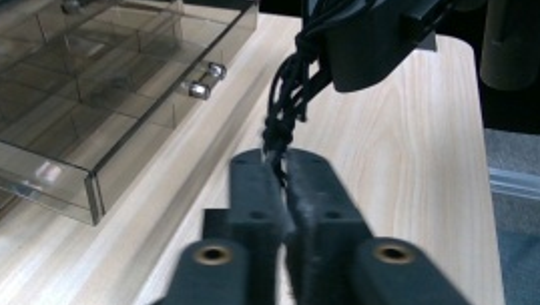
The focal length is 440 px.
Input: Point to a small silver knob, then give the depth in mm. Write 'N/A' for anything that's not in the picture.
Output: (203, 81), 270 millimeters
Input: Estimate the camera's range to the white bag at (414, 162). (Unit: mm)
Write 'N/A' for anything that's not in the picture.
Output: N/A
